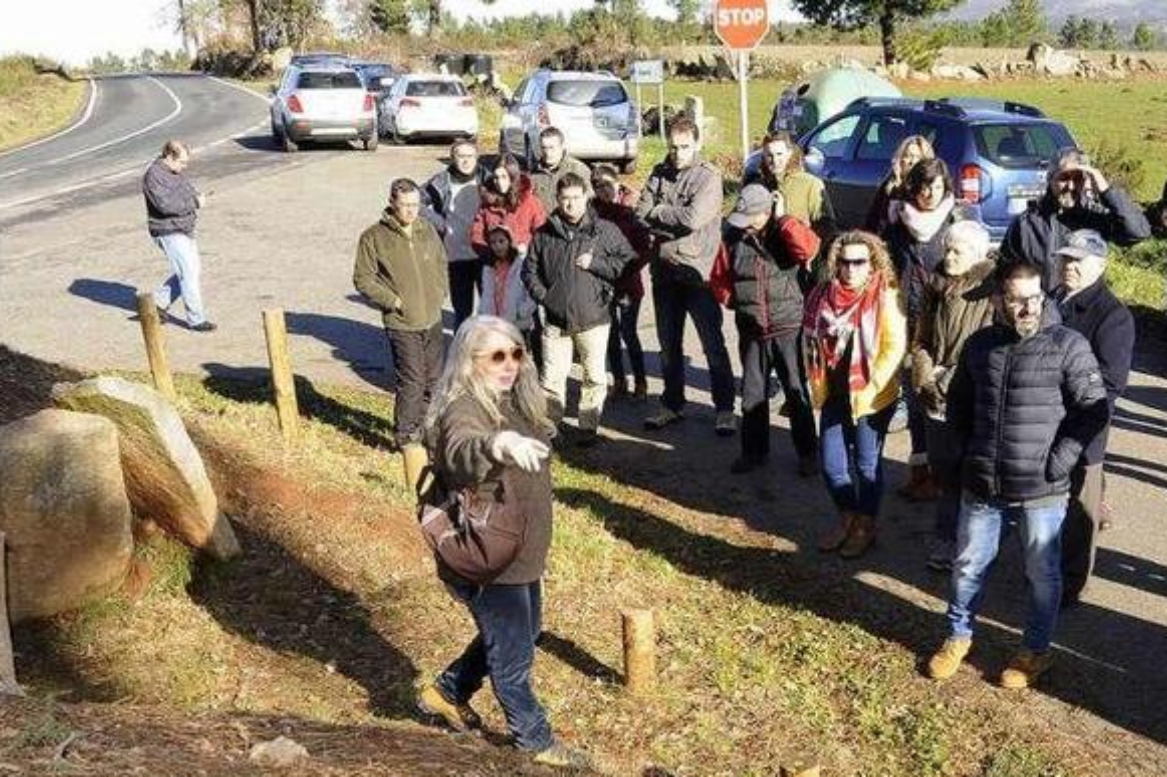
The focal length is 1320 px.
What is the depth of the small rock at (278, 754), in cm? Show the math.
Edges: (247, 754), (309, 754)
Physical span ~ 18.7 cm
Apparent span = 309 - 247 = 62 px
Depth = focal length * physical span / apparent span = 1320 * 18.7 / 62 = 398.1 cm
